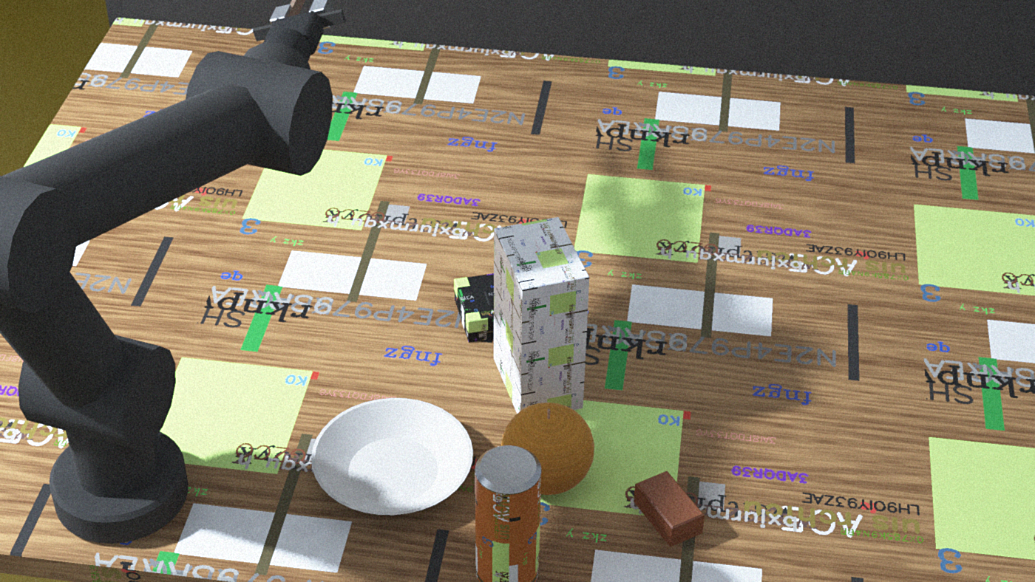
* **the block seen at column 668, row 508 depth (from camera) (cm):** 143
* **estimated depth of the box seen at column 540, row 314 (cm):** 146
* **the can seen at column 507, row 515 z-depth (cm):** 132
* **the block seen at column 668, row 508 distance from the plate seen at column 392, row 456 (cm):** 26
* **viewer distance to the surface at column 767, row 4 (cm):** 194
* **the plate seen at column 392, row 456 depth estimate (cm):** 150
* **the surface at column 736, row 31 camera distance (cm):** 197
